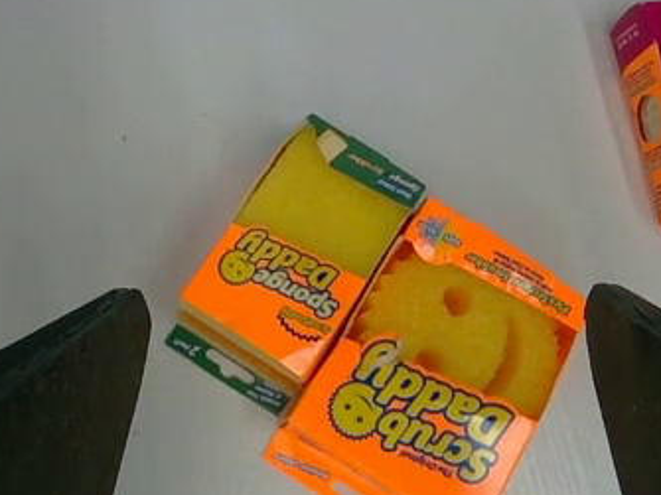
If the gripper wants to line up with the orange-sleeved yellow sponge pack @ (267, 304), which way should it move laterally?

left

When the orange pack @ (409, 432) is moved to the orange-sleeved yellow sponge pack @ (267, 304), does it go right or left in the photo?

left

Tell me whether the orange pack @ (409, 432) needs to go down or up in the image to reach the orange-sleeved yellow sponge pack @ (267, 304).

up

